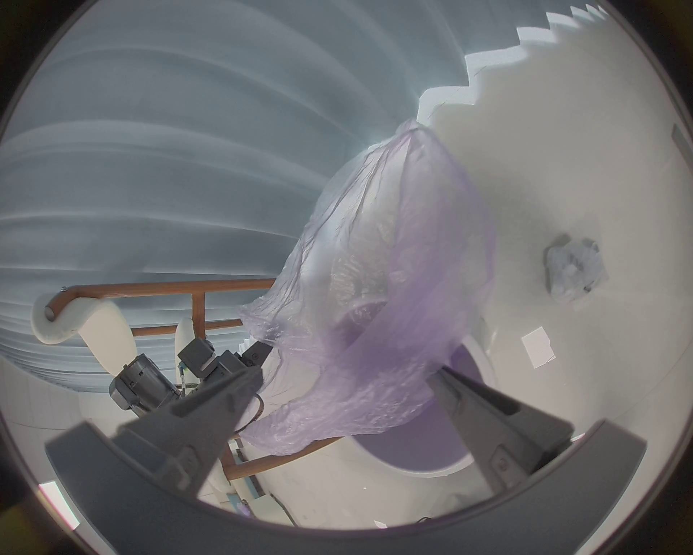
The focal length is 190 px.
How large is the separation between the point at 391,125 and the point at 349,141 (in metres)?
0.114

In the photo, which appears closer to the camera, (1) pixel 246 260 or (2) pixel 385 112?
(2) pixel 385 112

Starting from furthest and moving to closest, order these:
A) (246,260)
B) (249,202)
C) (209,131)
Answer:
(246,260) > (249,202) > (209,131)

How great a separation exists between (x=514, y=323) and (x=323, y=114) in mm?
579

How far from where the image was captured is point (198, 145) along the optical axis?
0.781 feet

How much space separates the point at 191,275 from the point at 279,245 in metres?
0.300

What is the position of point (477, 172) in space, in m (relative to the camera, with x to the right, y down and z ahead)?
(0.277, -0.222, 0.311)

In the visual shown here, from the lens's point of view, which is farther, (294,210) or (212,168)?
(294,210)

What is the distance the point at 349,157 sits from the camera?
0.437 metres

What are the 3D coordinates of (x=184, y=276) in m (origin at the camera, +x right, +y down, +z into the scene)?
(-0.494, -0.006, 0.469)

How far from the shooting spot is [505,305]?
0.286 meters

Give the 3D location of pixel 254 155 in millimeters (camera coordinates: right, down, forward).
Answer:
(-183, -244, 313)

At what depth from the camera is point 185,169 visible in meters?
0.294

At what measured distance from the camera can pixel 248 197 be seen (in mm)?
419

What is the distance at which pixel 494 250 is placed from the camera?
0.303m

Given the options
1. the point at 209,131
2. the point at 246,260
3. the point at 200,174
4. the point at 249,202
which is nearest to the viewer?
the point at 209,131

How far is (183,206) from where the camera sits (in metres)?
0.320

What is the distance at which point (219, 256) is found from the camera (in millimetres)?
509

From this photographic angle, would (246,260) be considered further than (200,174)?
Yes

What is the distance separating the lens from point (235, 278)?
588 millimetres

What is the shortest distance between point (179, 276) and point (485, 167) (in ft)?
2.769

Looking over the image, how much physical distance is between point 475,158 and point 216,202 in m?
0.590

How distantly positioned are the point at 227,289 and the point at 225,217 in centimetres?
17.4
